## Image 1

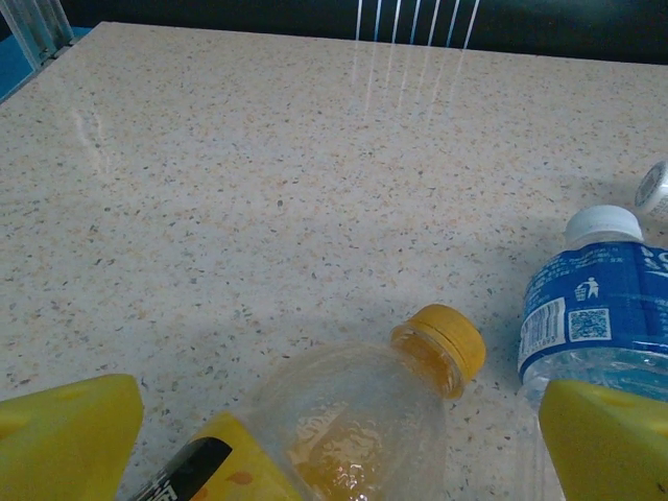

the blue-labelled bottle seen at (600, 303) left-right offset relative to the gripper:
right 0.09 meters
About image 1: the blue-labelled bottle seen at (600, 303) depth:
0.13 meters
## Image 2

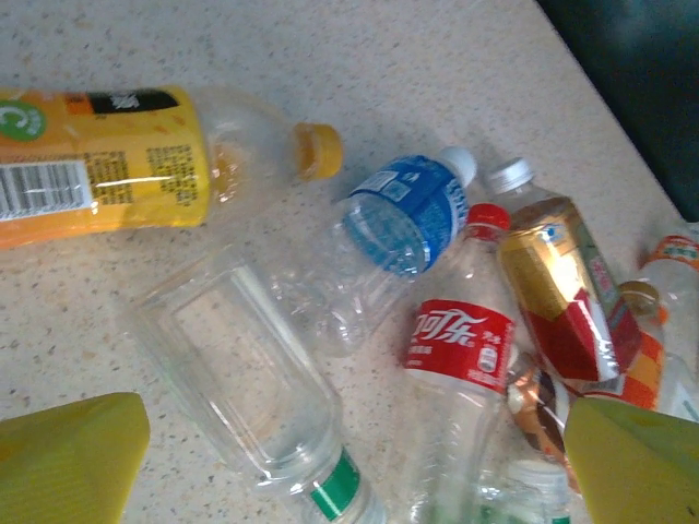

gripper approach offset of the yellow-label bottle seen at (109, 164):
0.08 meters
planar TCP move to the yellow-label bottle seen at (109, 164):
left 0.09 meters, then up 0.03 meters
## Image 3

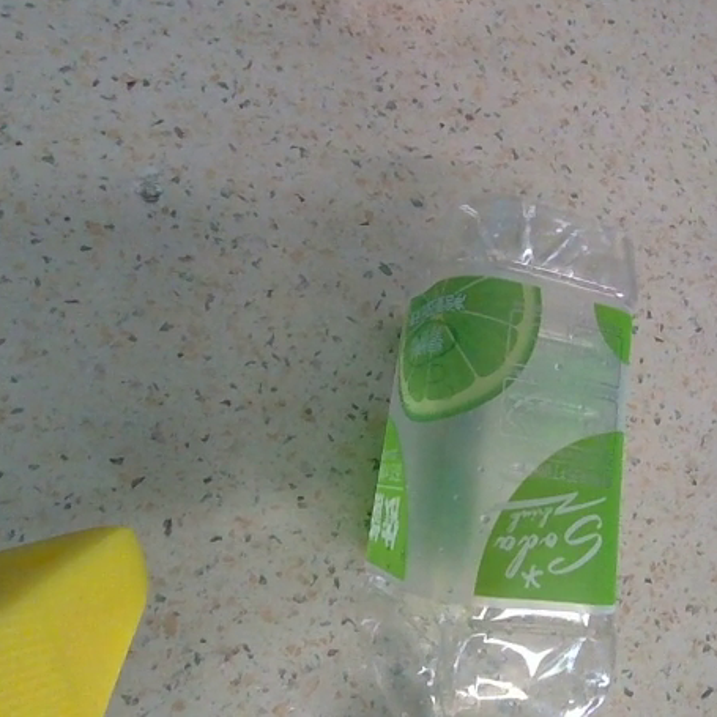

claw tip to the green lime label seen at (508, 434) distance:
0.05 meters
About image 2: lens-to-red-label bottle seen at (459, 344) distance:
0.25 meters
